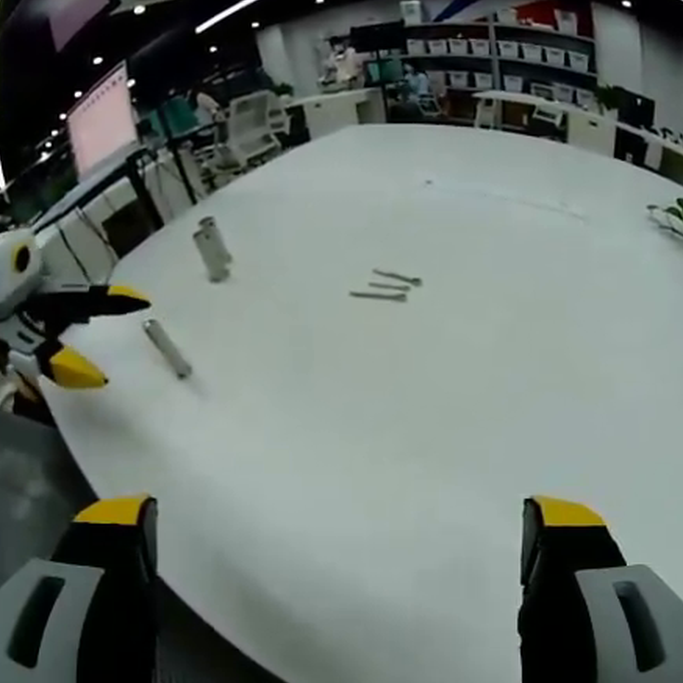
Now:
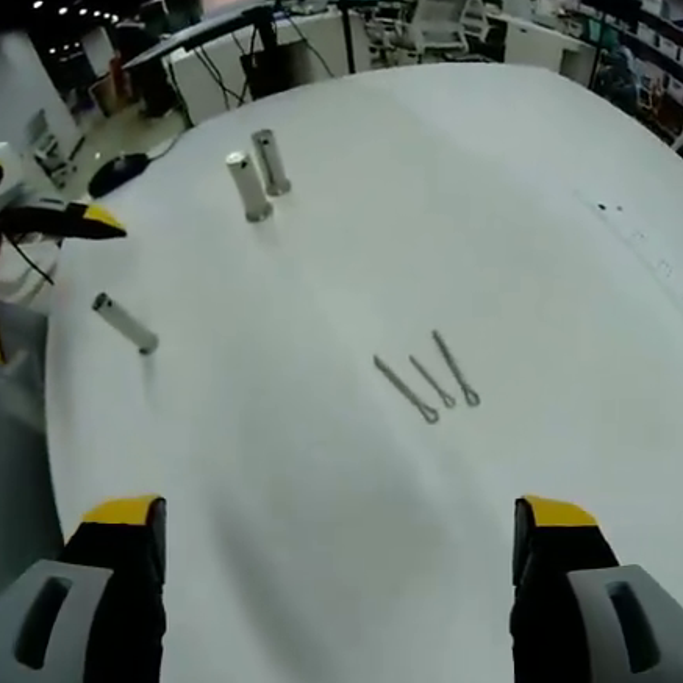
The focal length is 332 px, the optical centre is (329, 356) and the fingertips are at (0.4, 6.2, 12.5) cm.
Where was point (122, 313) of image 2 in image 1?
[167, 336]
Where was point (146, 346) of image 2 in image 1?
[183, 372]
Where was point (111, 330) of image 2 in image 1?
[151, 365]
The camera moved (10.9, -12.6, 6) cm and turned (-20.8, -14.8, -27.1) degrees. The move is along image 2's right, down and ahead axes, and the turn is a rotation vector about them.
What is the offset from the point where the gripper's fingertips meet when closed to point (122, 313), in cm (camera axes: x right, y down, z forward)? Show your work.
In image 1: (167, 336)
Lens distortion: too large to triangulate
Estimated depth: about 18.9 cm
Right of the camera: about -13.8 cm
Down from the camera: about -2.8 cm
From the fingertips = (right, down, depth) - fingertips = (-13.8, -2.8, 18.9) - (0.4, 6.2, 12.5) = (-14.2, -9.0, 6.4) cm
Would the fingertips close on that exact spot? no
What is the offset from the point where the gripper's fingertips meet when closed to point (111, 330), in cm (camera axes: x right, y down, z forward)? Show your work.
In image 1: (151, 365)
Lens distortion: too large to triangulate
Estimated depth: about 24.2 cm
Right of the camera: about -18.9 cm
Down from the camera: about -2.2 cm
From the fingertips = (right, down, depth) - fingertips = (-18.9, -2.2, 24.2) - (0.4, 6.2, 12.5) = (-19.3, -8.4, 11.7) cm
Would the fingertips close on that exact spot? no
